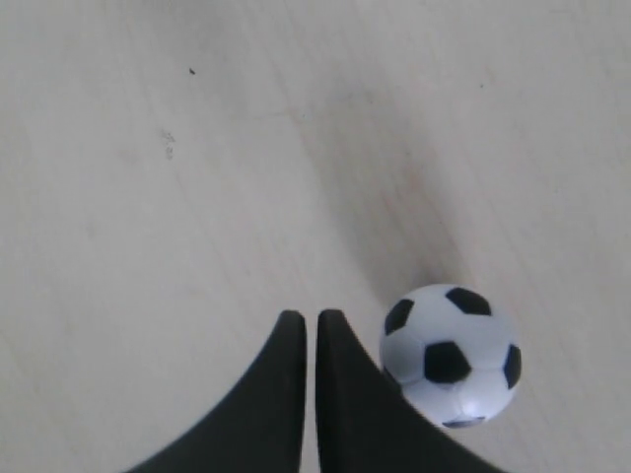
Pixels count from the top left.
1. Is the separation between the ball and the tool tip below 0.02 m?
no
